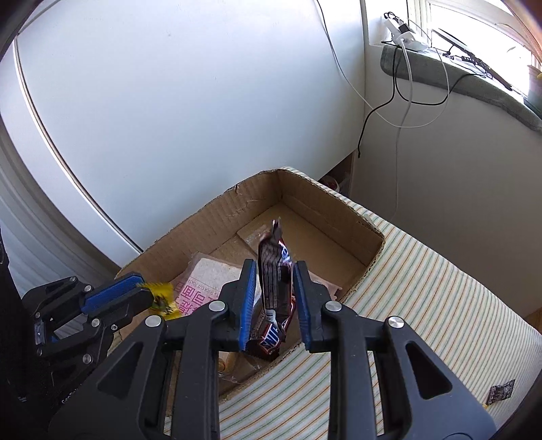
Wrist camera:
camera-to-cardboard box near [325, 202] distance - 22.7 cm
the bread packet near [210, 281] distance from lens - 19.6 cm
distance from camera to the striped cloth near [423, 288] - 18.2 cm
spatial distance the bread packet near [210, 281] to the cardboard box near [325, 202] - 14.8 cm
